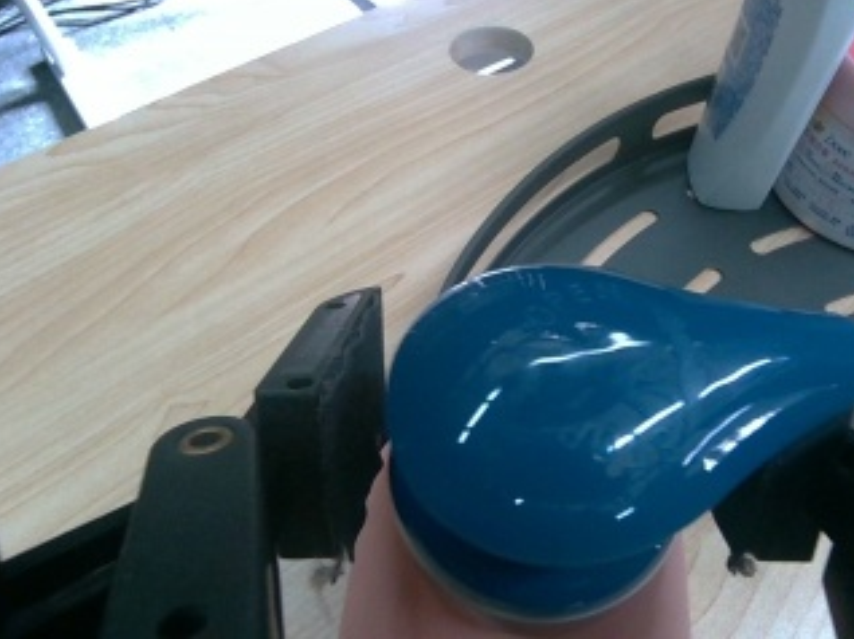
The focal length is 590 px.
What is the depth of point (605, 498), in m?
0.067
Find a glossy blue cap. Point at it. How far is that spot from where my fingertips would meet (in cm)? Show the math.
Where the fingertips would meet: pixel (522, 356), depth ≈ 11.4 cm
Glossy blue cap: pixel (600, 390), depth ≈ 7.1 cm
Ahead = object depth - fingertip depth = 7.1 - 11.4 = -4.3 cm
Right of the fingertips ≈ 0.6 cm
Down from the fingertips ≈ 0.1 cm
Distance = sqrt(ahead^2 + right^2 + down^2) = sqrt((-4.3)^2 + 0.6^2 + 0.1^2) = 4.3 cm
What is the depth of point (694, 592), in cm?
18.1
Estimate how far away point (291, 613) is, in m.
0.178
